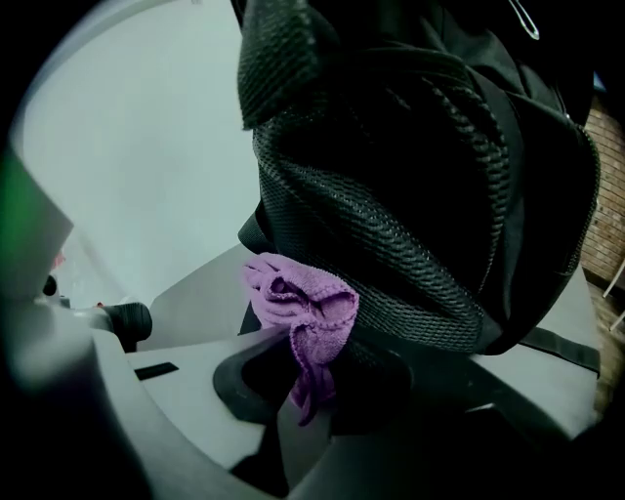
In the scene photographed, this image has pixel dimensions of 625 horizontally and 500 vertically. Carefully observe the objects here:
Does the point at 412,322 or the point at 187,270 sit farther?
the point at 187,270

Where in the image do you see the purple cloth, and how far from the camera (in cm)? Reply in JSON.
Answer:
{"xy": [303, 298], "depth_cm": 9.3}

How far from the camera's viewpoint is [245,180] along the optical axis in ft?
1.54

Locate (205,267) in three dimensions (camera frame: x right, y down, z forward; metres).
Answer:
(-0.393, 0.054, 0.453)

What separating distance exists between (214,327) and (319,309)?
9.14 inches

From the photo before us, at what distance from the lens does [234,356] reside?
0.06 m

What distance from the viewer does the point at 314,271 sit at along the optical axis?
0.10 meters

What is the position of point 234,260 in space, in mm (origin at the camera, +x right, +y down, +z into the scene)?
(-243, 25, 410)

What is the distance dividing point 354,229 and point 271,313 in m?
0.08

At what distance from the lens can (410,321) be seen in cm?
6.5

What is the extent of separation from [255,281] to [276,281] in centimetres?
2.1

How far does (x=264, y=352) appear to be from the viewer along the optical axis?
0.207 feet

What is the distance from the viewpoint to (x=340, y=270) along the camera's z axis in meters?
0.10

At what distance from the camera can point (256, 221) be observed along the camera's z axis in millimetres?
118

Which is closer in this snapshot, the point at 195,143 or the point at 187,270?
the point at 195,143

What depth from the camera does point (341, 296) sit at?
84 mm

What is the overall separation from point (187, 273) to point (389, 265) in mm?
651

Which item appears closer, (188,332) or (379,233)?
(379,233)
